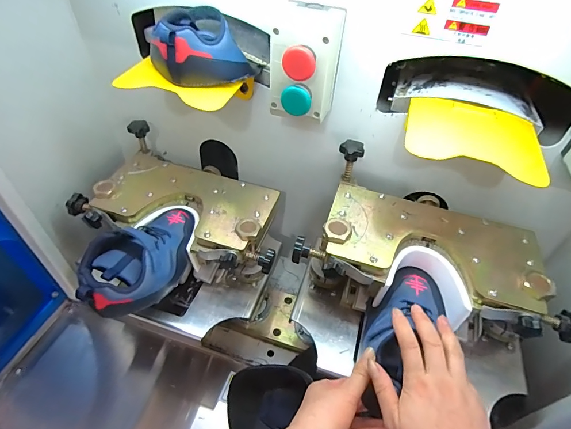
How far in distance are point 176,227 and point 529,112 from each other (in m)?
0.527

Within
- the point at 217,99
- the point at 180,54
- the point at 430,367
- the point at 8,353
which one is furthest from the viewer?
the point at 8,353

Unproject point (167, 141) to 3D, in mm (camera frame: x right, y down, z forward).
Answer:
(-227, -139, 656)

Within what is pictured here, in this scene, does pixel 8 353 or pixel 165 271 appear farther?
pixel 8 353

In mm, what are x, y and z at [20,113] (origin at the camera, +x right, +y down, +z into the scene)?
(-373, -143, 487)

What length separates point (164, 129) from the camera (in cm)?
63.9

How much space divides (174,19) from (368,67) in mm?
254

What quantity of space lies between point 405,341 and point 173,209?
15.50 inches

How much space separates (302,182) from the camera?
62.4 centimetres

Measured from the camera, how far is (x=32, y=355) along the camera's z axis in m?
0.625

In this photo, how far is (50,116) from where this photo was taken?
0.540 meters

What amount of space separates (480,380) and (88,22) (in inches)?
30.47

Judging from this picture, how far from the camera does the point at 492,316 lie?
40.3 cm

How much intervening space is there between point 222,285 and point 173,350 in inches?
13.60

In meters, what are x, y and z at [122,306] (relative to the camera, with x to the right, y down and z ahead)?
(-0.207, 0.117, 0.439)

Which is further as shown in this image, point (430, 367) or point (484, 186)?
point (484, 186)

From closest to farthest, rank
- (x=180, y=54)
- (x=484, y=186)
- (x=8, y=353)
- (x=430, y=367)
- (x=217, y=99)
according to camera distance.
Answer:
(x=430, y=367) → (x=180, y=54) → (x=217, y=99) → (x=484, y=186) → (x=8, y=353)

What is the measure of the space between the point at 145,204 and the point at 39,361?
1.223 ft

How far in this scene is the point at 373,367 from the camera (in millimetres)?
367

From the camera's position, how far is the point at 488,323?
17.94 inches

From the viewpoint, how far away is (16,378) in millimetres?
602

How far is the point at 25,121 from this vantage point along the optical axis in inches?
19.57

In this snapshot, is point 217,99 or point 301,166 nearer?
point 217,99
